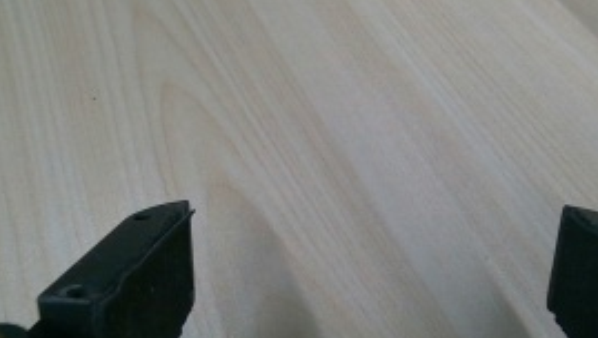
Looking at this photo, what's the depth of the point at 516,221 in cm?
Looks like 12.3 cm.
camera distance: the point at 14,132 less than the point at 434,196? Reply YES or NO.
NO
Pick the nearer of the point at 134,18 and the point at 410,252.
It looks like the point at 410,252 is nearer.
